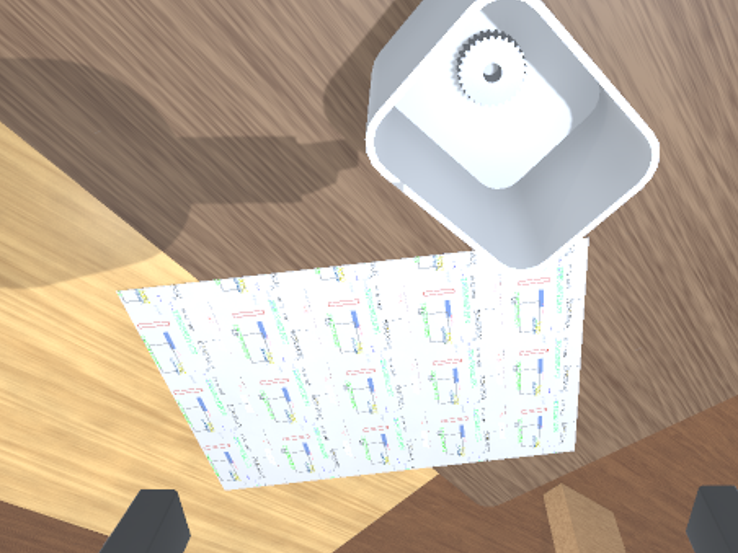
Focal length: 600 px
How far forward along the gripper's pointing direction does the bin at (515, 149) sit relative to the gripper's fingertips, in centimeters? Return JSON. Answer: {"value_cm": 26.6}
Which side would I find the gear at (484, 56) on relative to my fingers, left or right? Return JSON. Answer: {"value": "right"}
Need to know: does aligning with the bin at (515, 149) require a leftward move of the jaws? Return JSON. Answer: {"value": false}
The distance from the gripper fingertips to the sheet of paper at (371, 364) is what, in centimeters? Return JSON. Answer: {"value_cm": 33.7}
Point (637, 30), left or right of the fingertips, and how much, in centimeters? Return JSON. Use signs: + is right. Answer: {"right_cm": 10.0}
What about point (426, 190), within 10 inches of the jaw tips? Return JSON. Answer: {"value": true}
